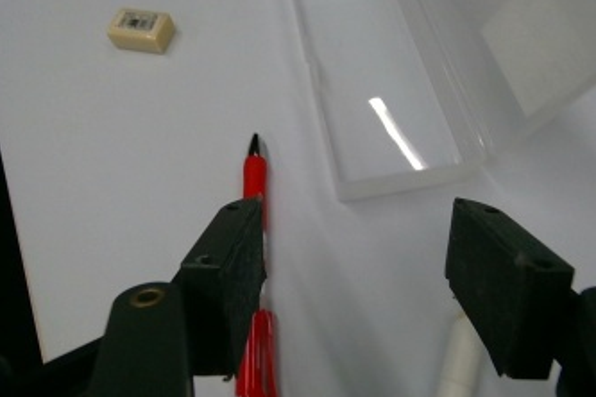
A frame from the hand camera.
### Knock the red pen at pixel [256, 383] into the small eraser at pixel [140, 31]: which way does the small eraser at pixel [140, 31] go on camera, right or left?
Left.

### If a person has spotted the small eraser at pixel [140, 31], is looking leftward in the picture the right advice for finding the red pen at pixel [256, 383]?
No.

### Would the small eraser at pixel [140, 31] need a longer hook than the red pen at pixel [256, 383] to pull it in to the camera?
Yes.

